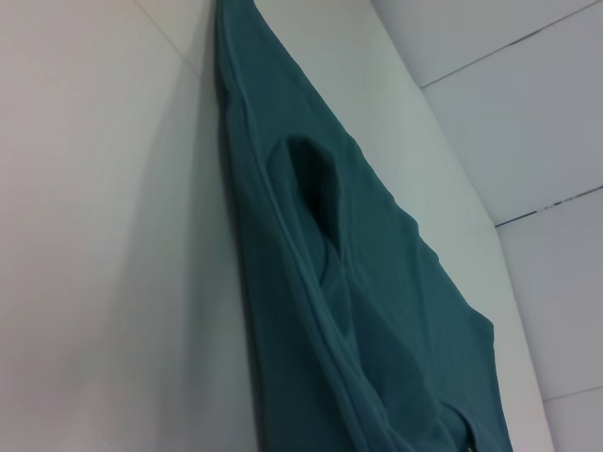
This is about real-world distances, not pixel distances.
The distance from the spot at pixel (115, 157) to the spot at pixel (162, 343) is three inches.
The depth of the spot at pixel (104, 221) is eight inches.
The Euclidean distance from the spot at pixel (505, 429) to the spot at pixel (104, 221) measures twenty-one inches.
